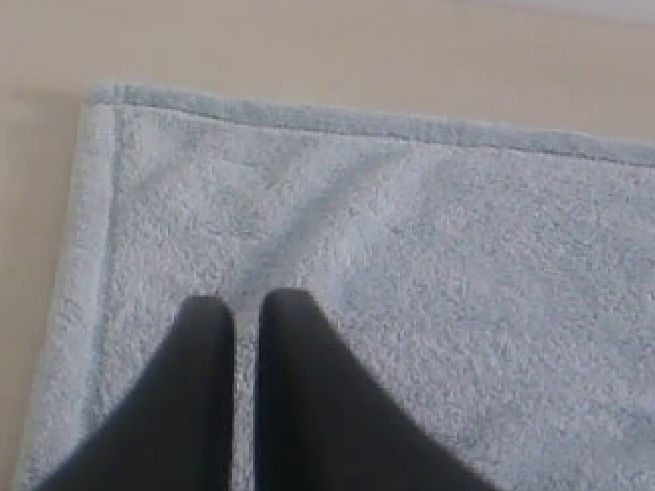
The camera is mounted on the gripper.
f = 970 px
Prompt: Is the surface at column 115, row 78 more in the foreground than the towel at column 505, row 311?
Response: no

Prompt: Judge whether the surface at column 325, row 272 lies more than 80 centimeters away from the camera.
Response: no

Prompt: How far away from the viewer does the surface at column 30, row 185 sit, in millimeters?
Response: 432

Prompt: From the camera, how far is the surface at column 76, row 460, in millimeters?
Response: 77

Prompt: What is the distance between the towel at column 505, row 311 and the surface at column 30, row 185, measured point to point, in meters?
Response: 0.216

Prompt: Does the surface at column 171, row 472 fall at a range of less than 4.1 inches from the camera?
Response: yes

